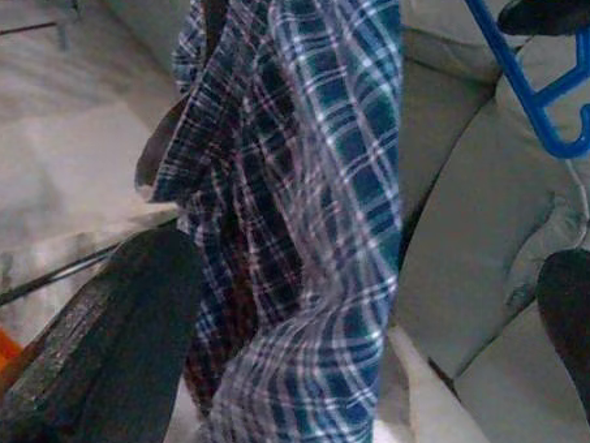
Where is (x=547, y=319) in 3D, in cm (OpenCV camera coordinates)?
(4.9, 1.9, 9.8)

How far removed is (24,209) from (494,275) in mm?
777

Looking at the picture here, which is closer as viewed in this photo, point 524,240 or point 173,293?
point 173,293

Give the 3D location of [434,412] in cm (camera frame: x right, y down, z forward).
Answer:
(22.6, 30.9, 83.4)

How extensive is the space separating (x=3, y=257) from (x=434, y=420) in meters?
0.741

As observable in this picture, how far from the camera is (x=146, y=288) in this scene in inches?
3.11

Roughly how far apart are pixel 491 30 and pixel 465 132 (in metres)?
0.329

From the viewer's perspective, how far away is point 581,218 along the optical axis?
52.8 centimetres

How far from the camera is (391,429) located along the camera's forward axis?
0.810 m

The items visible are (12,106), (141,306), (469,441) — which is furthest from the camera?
(12,106)

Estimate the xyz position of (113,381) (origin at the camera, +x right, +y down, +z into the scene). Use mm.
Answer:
(-22, 20, 68)

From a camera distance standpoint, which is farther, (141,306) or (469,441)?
(469,441)

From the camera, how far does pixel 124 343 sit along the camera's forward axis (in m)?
0.071

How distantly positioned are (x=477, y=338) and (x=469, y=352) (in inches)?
1.75

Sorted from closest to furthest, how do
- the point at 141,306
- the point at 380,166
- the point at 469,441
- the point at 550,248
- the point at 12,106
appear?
the point at 141,306
the point at 380,166
the point at 550,248
the point at 469,441
the point at 12,106

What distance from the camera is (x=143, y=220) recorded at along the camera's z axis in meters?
0.978

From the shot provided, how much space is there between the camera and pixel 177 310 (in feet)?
0.295

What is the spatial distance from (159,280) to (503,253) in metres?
0.633

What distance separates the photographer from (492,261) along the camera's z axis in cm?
66.7

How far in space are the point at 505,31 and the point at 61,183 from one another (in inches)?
34.16

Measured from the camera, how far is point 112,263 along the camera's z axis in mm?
81

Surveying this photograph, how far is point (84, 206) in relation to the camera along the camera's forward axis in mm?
970

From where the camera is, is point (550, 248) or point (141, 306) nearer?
point (141, 306)
